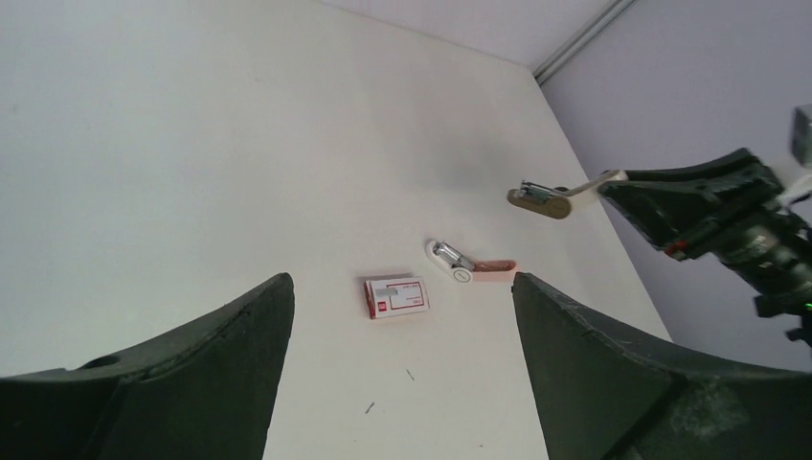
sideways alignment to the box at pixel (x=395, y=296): 1.1 cm left
